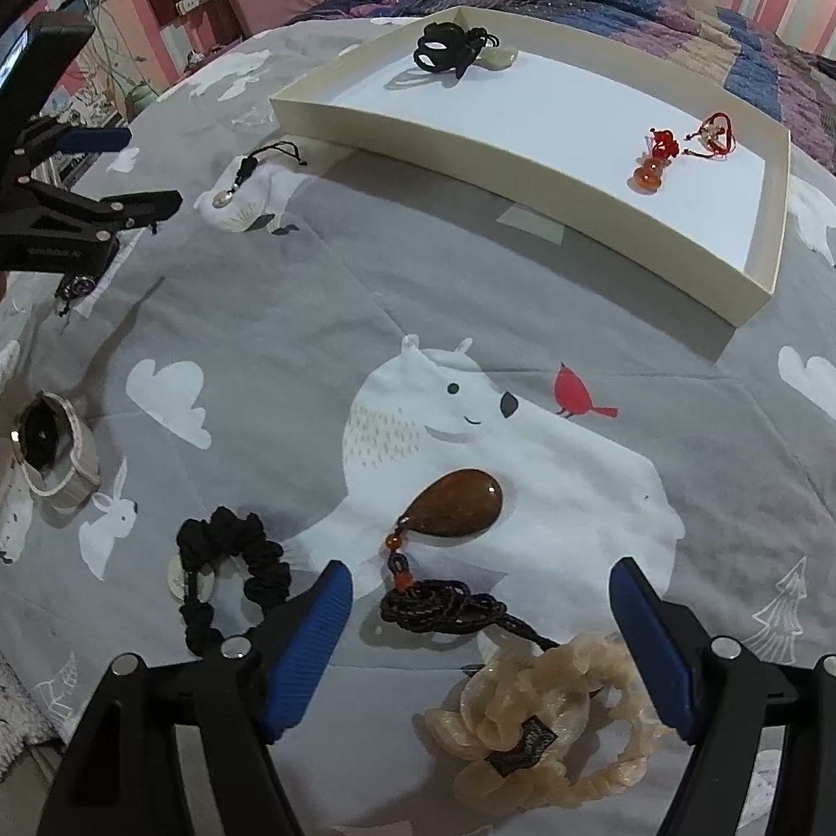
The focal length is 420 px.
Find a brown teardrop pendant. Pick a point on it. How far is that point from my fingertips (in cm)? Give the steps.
Where the fingertips would meet: pixel (481, 565), depth ~ 12.9 cm
Brown teardrop pendant: pixel (460, 507), depth ~ 15.3 cm
Ahead = object depth - fingertip depth = 15.3 - 12.9 = 2.4 cm
Right of the fingertips ~ -0.7 cm
Down from the fingertips ~ -1.5 cm
Distance = sqrt(ahead**2 + right**2 + down**2) = sqrt(2.4**2 + (-0.7)**2 + (-1.5)**2) = 2.9 cm
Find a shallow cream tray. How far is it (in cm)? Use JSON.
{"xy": [768, 226], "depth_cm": 18.9}
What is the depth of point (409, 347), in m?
0.18
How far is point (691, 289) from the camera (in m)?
0.18
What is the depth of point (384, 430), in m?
0.17
